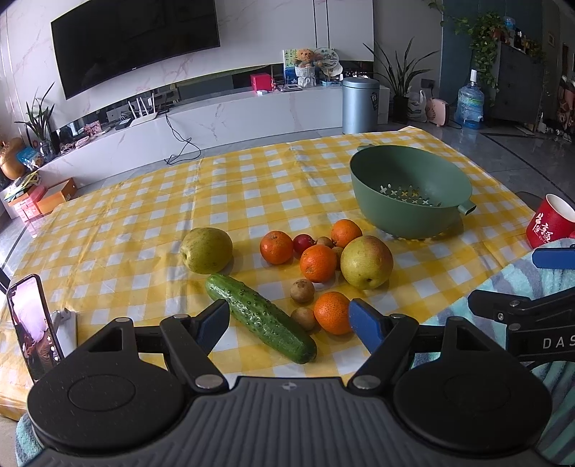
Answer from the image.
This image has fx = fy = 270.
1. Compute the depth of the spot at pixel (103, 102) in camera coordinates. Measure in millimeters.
Roughly 1488 millimeters
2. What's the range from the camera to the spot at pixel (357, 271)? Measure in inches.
Roughly 11.6 inches
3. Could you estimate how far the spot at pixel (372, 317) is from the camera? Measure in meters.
Roughly 0.110 meters
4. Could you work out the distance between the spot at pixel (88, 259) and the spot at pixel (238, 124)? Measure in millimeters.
Roughly 1553 millimeters
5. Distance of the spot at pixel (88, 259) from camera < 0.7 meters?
Yes
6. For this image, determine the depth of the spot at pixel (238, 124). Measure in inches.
Roughly 67.1 inches
